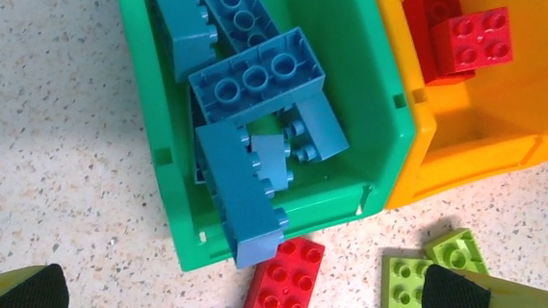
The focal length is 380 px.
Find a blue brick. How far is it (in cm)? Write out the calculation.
Pixel: (276, 73)
Edges: (200, 107), (315, 57)
Apparent size = √((315 - 200)² + (107 - 57)²) = 125 px
True size ≈ 6.4 cm
Distance = focal length · true size / apparent size = 380 · 6.4 / 125 = 19.5 cm
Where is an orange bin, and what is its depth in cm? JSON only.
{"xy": [482, 126], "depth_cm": 26.7}
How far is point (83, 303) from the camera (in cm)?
21.0
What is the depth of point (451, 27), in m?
0.214
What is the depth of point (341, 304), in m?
0.238
